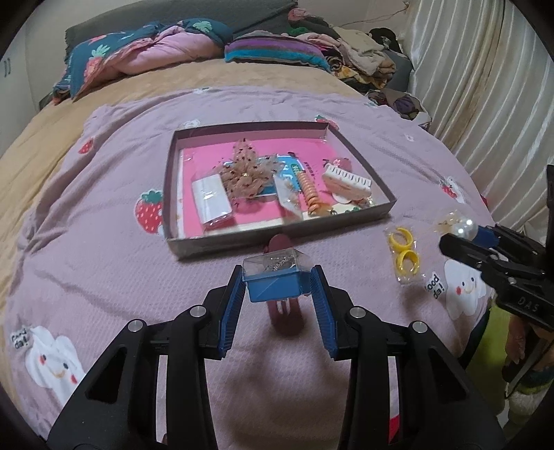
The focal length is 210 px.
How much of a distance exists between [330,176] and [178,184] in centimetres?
21.8

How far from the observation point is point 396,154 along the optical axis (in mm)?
423

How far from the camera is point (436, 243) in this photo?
0.278 m

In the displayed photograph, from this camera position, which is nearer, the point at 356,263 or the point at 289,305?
the point at 289,305

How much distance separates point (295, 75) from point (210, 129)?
0.698m

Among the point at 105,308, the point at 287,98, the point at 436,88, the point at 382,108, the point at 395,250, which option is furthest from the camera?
the point at 436,88

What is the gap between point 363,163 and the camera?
13.12 inches

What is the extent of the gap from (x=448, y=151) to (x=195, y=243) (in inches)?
29.34

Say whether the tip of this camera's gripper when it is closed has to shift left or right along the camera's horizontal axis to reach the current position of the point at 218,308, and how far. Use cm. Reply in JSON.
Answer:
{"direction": "left", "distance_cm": 2.4}

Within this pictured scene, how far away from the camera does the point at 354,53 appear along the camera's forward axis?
123.8cm

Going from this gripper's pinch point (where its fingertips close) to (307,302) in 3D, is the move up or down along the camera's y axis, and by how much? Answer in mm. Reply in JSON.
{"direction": "down", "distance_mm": 49}

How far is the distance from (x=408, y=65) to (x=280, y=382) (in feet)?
7.254

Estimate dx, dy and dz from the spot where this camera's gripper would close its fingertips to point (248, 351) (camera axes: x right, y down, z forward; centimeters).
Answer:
(-2.6, 8.5, 3.8)

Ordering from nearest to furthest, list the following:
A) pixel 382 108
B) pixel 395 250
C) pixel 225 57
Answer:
pixel 395 250
pixel 382 108
pixel 225 57

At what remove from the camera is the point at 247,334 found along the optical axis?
17.9 cm

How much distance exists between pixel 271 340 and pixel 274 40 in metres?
1.300

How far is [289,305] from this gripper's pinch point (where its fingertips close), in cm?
8.8

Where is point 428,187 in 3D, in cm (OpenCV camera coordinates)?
(33.3, -7.4, 37.8)

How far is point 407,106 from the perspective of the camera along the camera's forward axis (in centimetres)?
123.0

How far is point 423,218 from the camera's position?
1.014 feet

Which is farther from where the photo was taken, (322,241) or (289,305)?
(322,241)

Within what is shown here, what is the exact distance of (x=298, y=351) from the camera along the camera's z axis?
0.571 ft

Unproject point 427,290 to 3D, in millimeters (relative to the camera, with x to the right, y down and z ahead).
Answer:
(205, 95, 226)

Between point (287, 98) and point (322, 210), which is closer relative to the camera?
point (322, 210)

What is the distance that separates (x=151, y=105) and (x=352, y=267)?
0.573 meters

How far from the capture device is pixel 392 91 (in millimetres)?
1341

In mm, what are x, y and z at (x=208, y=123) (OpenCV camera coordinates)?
(-141, -201, 393)
